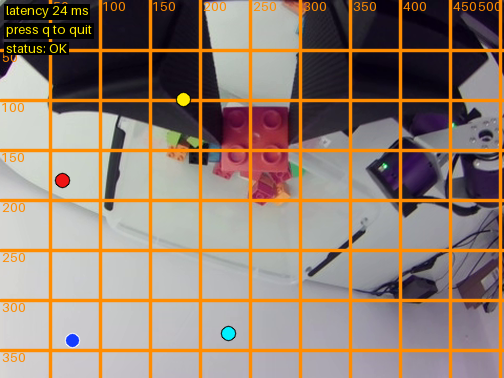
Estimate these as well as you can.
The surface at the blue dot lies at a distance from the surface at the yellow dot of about 48.8 cm.
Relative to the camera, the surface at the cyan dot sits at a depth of 45.4 cm.
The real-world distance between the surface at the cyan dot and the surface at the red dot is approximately 51.1 cm.
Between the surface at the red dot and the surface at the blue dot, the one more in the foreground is the surface at the blue dot.
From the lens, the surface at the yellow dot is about 5.9 cm away.
